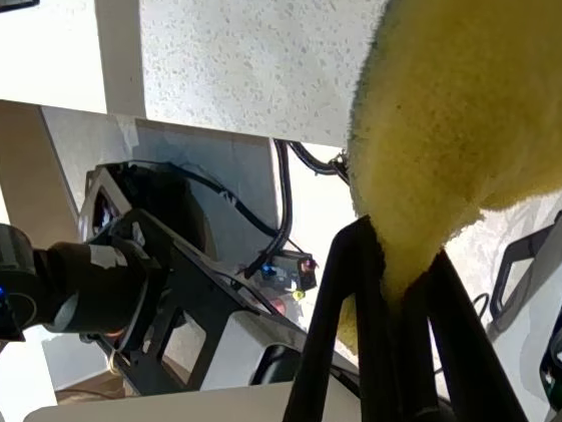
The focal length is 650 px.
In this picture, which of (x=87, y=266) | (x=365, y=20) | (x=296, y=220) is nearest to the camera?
(x=365, y=20)

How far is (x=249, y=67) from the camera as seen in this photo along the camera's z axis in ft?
1.406

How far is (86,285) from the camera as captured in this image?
593mm

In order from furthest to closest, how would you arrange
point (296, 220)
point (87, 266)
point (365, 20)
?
point (296, 220), point (87, 266), point (365, 20)

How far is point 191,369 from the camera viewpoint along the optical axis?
1.910 ft

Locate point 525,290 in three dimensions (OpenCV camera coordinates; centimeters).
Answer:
(39.7, 12.8, 102.0)

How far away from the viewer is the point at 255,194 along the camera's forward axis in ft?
6.594

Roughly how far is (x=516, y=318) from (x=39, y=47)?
0.801m

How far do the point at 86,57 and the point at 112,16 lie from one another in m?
0.081

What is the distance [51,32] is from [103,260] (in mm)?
248

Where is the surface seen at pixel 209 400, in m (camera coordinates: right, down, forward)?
(-0.042, 0.113, 0.379)

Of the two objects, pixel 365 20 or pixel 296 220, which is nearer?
pixel 365 20

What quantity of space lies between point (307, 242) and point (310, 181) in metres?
0.178

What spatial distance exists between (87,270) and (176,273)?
3.14 inches

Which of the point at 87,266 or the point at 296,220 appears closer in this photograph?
the point at 87,266

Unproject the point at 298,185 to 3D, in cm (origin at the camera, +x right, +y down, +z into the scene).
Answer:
(5.1, -6.9, 187.7)

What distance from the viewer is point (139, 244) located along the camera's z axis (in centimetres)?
66.0

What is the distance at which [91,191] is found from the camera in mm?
2466

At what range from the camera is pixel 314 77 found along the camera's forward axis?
1.249 feet

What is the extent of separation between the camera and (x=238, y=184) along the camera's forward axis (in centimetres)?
206.9

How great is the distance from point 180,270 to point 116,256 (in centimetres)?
6.5

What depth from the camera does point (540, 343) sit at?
3.352 feet
